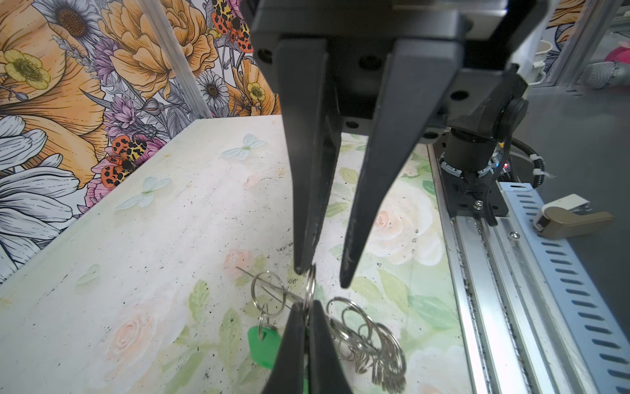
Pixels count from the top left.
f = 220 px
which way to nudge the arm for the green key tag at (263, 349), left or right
The green key tag at (263, 349)? left.

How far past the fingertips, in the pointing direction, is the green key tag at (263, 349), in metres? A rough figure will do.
Still 0.08 metres.

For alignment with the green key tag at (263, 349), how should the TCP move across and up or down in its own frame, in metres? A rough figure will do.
Shift 0.05 metres left and 0.17 metres down.

